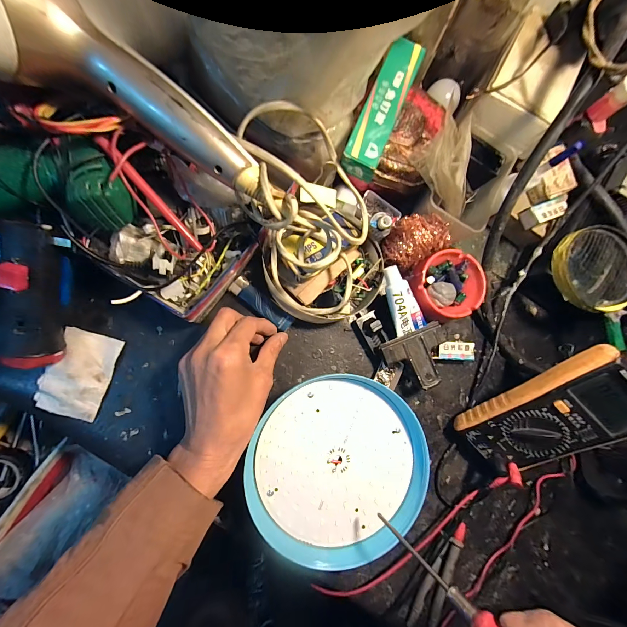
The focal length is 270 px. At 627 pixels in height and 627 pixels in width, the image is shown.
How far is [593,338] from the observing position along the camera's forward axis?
375 mm

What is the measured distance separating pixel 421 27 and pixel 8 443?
0.713 m

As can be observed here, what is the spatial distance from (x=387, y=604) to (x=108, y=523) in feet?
1.055

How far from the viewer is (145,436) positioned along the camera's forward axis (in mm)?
296

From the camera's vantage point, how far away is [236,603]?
0.518 m

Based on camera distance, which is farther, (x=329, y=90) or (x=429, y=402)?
(x=429, y=402)

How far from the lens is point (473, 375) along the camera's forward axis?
0.351 m

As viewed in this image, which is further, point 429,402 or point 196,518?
point 429,402

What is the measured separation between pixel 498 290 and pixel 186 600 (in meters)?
0.720

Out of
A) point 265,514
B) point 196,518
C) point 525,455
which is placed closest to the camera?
point 196,518

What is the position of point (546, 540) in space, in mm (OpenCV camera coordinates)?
(296, 288, 347)

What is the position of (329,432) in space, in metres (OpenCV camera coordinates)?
(0.017, 0.125, 0.286)

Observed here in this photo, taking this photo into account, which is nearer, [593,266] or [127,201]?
[127,201]

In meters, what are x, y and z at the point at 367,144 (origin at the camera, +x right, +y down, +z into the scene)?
(0.052, -0.164, 0.264)

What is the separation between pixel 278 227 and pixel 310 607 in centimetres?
69.0

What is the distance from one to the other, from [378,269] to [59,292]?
12.74 inches

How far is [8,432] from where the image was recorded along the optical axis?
1.220ft

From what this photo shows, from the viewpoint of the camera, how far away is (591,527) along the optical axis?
1.177 ft

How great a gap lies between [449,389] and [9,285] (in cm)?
46.0

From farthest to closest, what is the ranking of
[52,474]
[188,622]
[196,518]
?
[188,622]
[52,474]
[196,518]

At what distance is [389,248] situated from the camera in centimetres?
31.9

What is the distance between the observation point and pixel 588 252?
311mm

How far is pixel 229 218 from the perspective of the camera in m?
0.283
